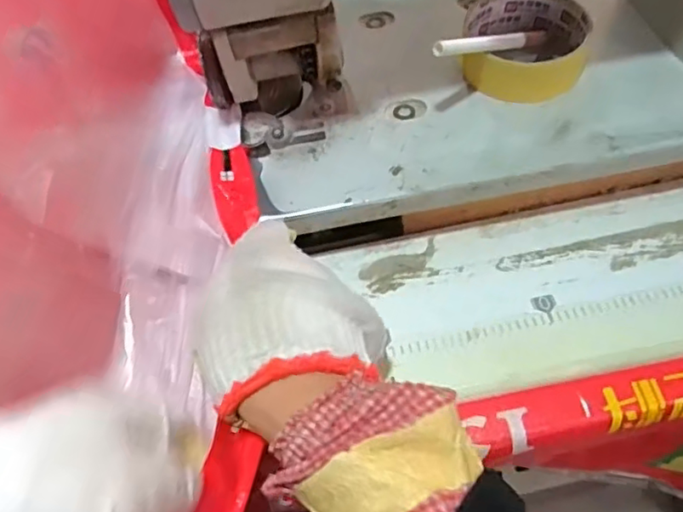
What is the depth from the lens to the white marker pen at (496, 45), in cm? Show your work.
Opposite edges: (432, 49), (547, 38)
True size parallel to the image plane ≈ 7.1 cm
Size in pixels = √((547 − 432)² + (49 − 38)²) = 116 px
Focal length ≈ 590 px
Depth = focal length × true size / size in pixels = 590 × 7.1 / 116 = 36.1 cm
